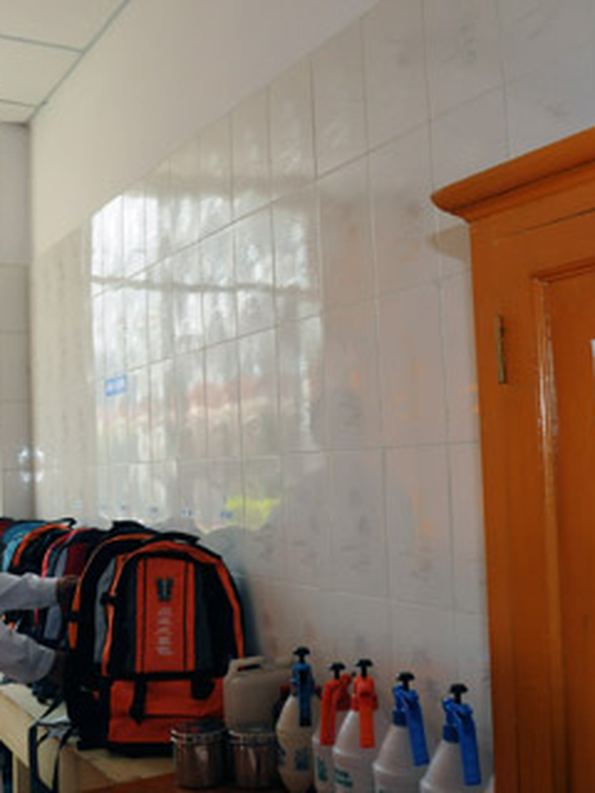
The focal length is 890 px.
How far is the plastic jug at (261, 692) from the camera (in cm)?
187.0
